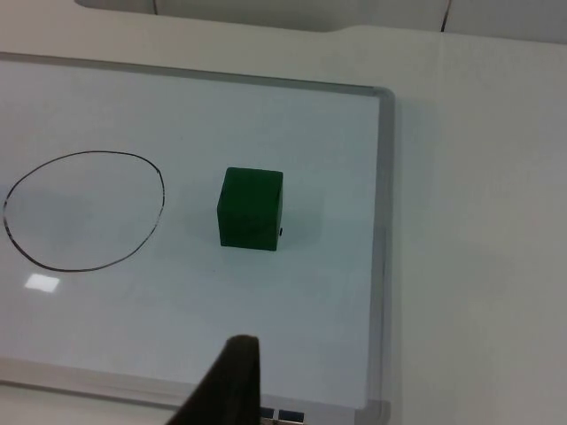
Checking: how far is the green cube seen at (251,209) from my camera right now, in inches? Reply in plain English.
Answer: The green cube seen at (251,209) has a depth from the camera of 16.9 inches.
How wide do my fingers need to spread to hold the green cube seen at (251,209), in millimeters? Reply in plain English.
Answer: From the image, the width of the green cube seen at (251,209) is estimated at 51 millimeters.
